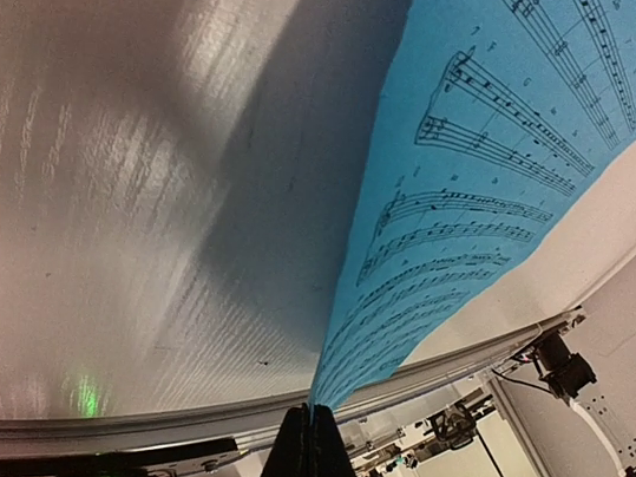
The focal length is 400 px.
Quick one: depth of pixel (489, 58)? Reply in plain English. Pixel (489, 58) sits 88 millimeters from the camera.
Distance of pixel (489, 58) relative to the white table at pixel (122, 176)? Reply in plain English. A string stretched from the white table at pixel (122, 176) to pixel (489, 58) would measure 90 millimeters.
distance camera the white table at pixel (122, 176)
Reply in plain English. The white table at pixel (122, 176) sits 75 millimeters from the camera.
